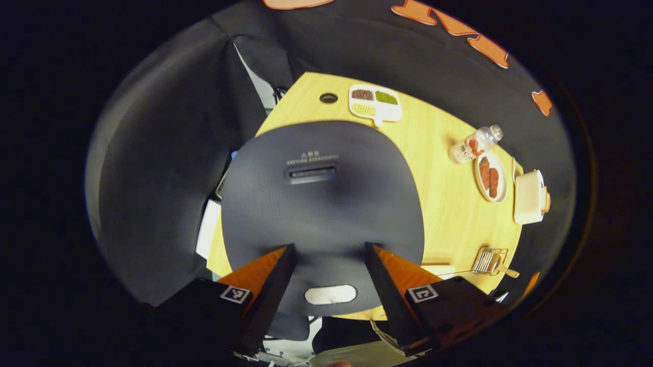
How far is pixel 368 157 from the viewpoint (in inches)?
7.92

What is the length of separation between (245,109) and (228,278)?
37.05 inches

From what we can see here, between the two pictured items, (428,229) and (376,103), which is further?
(376,103)

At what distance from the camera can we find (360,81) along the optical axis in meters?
0.451

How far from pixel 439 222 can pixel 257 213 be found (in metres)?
0.380

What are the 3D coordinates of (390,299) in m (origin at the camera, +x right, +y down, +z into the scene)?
(0.041, 0.087, 0.077)

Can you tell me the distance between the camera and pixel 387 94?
42.9cm

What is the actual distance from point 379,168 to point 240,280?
0.195 meters

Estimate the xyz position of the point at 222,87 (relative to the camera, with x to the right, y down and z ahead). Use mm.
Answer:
(-461, -480, 484)

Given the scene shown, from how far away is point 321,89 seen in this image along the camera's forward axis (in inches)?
17.01

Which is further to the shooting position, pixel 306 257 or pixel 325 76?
pixel 325 76

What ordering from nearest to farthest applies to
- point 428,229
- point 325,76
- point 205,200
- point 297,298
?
1. point 297,298
2. point 428,229
3. point 325,76
4. point 205,200

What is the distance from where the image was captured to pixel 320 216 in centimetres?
17.7

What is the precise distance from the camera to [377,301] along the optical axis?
143 millimetres

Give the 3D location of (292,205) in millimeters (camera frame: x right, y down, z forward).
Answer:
(-41, 27, 182)

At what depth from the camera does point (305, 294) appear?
0.486ft

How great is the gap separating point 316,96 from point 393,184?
0.394 m

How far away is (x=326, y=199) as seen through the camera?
183 millimetres

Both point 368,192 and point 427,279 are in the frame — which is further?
point 368,192

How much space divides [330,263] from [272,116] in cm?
41.3

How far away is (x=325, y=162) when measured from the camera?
0.198 meters

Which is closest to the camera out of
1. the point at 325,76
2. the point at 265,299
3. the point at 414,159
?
the point at 265,299

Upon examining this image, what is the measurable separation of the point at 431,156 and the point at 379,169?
0.281 metres
